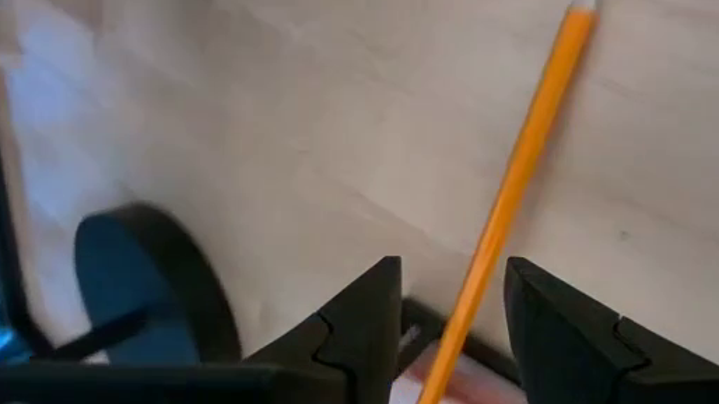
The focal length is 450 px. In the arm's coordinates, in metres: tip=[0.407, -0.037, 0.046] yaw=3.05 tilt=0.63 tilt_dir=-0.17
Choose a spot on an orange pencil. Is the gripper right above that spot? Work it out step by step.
Orange pencil: pixel (515, 195)
Going straight down, the gripper lands at: (533, 221)
Offset right in the picture ≈ -0.004 m
Offset up in the picture ≈ 0.010 m
Picture right, in the arm's axes = (cos(yaw), sin(yaw)) = (cos(3.05), sin(3.05)) = (-0.996, 0.091)
Picture up, in the arm's axes = (-sin(yaw), cos(yaw)) = (-0.091, -0.996)
Move = offset right × picture right + offset up × picture up = -0.004 × (-0.996, 0.091) + 0.010 × (-0.091, -0.996) = (0.003, -0.010) m
New position = tip + move = (0.407, -0.037) + (0.003, -0.010) = (0.410, -0.047) m
Distance to move = √(0.003² + (-0.010)²) = 0.010 m
Lined up (within 0.02 m)? 0.010 < 0.02, so yes
